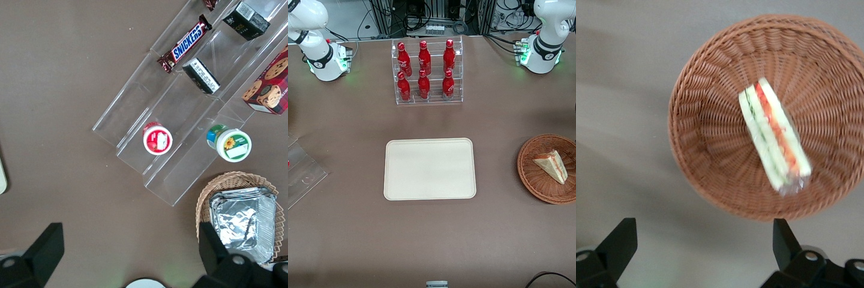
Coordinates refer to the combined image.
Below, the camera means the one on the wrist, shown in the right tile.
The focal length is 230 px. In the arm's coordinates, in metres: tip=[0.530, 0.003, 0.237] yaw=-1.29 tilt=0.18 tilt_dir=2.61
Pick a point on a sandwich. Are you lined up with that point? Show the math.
Sandwich: at (773, 141)
Going straight down, the gripper lands at: (734, 139)
Offset right in the picture ~ 0.054 m
Offset up in the picture ~ 0.023 m
Picture right, in the arm's axes = (cos(yaw), sin(yaw)) = (cos(-1.29), sin(-1.29)) = (0.277, -0.961)
Picture up, in the arm's axes = (-sin(yaw), cos(yaw)) = (0.961, 0.277)
Move = offset right * picture right + offset up * picture up = 0.054 * (0.277, -0.961) + 0.023 * (0.961, 0.277) = (0.037, -0.046) m
New position = tip + move = (0.530, 0.003) + (0.037, -0.046) = (0.567, -0.043) m
Length of the move = sqrt(0.037**2 + (-0.046)**2) = 0.059 m
Lined up (within 0.02 m)? 0.059 >= 0.02, so no
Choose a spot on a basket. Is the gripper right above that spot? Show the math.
Basket: at (705, 156)
Going straight down, the gripper lands at: (734, 139)
Offset right in the picture ~ -0.048 m
Offset up in the picture ~ -0.030 m
Picture right, in the arm's axes = (cos(yaw), sin(yaw)) = (cos(-1.29), sin(-1.29)) = (0.277, -0.961)
Picture up, in the arm's axes = (-sin(yaw), cos(yaw)) = (0.961, 0.277)
Move = offset right * picture right + offset up * picture up = -0.048 * (0.277, -0.961) + (-0.030) * (0.961, 0.277) = (-0.042, 0.038) m
New position = tip + move = (0.530, 0.003) + (-0.042, 0.038) = (0.488, 0.041) m
Length of the move = sqrt((-0.042)**2 + 0.038**2) = 0.057 m
Lined up (within 0.02 m)? 0.057 >= 0.02, so no
